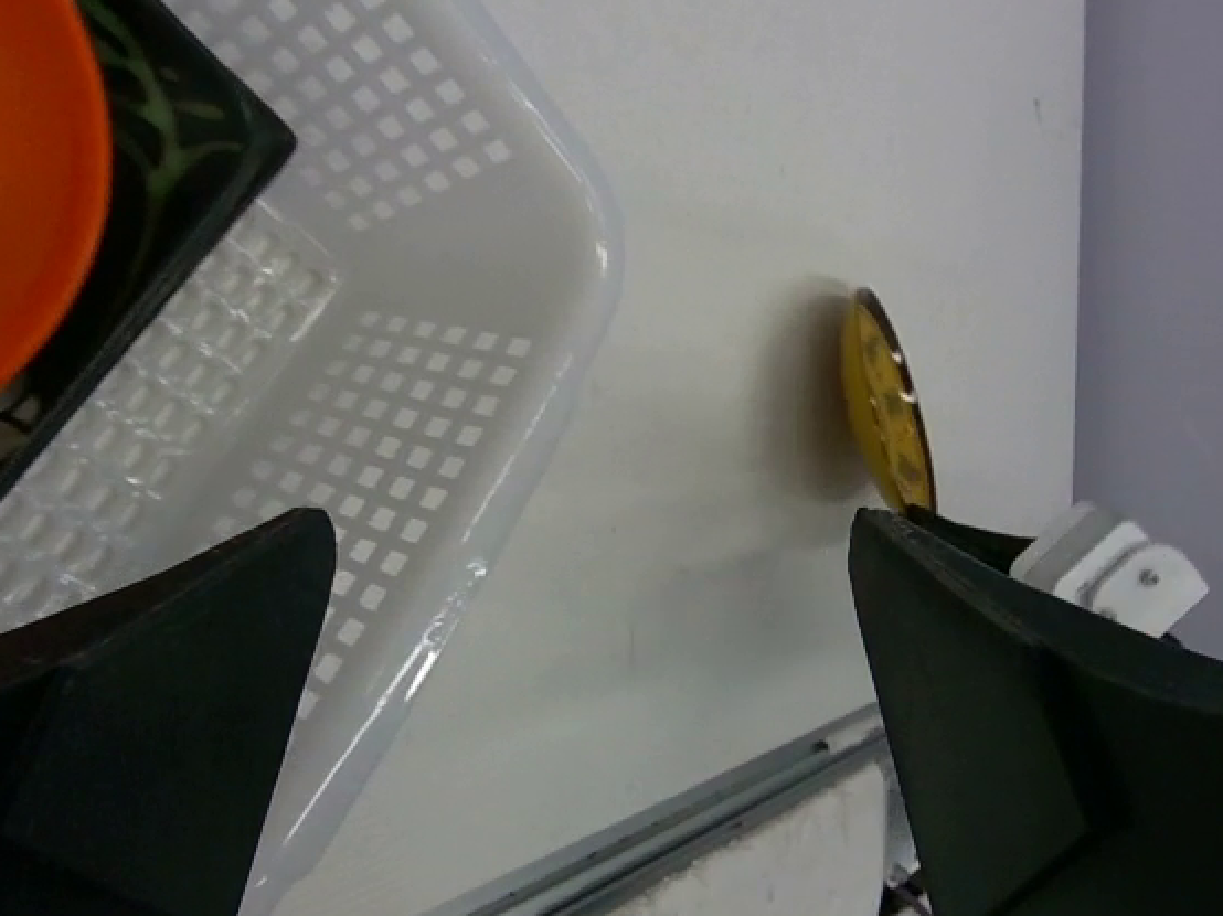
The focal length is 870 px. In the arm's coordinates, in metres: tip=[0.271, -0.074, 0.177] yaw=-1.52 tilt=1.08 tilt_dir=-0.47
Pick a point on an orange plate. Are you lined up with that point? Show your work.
Orange plate: pixel (9, 126)
Where the gripper would land if lowered vertically: (255, 481)
Error right in the picture ≈ -0.069 m
Error up in the picture ≈ 0.081 m
Picture right, in the arm's axes = (cos(yaw), sin(yaw)) = (cos(-1.52), sin(-1.52)) = (0.051, -0.999)
Picture up, in the arm's axes = (-sin(yaw), cos(yaw)) = (0.999, 0.051)
Move = error right · picture right + error up · picture up = -0.069 · (0.051, -0.999) + 0.081 · (0.999, 0.051) = (0.077, 0.073) m
Target = tip + move = (0.271, -0.074) + (0.077, 0.073) = (0.348, -0.001) m
Distance to move = √(0.077² + 0.073²) = 0.106 m
Lined up (within 0.02 m)? 0.106 ≥ 0.02, so no
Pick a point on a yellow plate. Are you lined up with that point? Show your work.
Yellow plate: pixel (884, 407)
Where the gripper would land if lowered vertically: (255, 481)
Error right in the picture ≈ 0.342 m
Error up in the picture ≈ 0.024 m
Picture right, in the arm's axes = (cos(yaw), sin(yaw)) = (cos(-1.52), sin(-1.52)) = (0.051, -0.999)
Picture up, in the arm's axes = (-sin(yaw), cos(yaw)) = (0.999, 0.051)
Move = error right · picture right + error up · picture up = 0.342 · (0.051, -0.999) + 0.024 · (0.999, 0.051) = (0.041, -0.340) m
Target = tip + move = (0.271, -0.074) + (0.041, -0.340) = (0.312, -0.414) m
Distance to move = √(0.041² + (-0.340)²) = 0.342 m
Lined up (within 0.02 m)? 0.342 ≥ 0.02, so no
